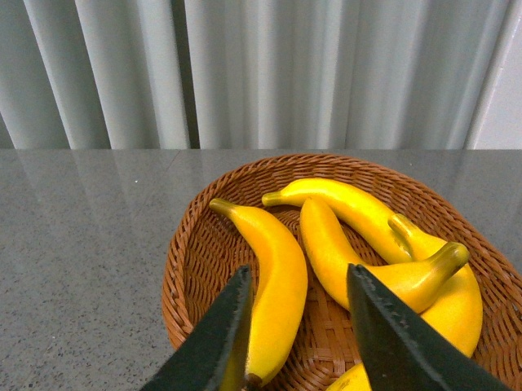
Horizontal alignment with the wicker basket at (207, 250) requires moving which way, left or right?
Confirmed: left.
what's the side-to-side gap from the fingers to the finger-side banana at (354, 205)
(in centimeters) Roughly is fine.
Something like 9 cm to the right.
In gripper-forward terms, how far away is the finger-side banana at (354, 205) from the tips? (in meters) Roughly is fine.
Looks like 0.23 m.
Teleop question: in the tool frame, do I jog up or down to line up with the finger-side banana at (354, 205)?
Shift down.
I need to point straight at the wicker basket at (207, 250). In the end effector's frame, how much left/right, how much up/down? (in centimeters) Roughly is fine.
Shift 6 cm to the left and 12 cm down.
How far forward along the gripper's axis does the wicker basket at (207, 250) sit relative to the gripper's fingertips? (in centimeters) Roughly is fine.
Looks like 16 cm.
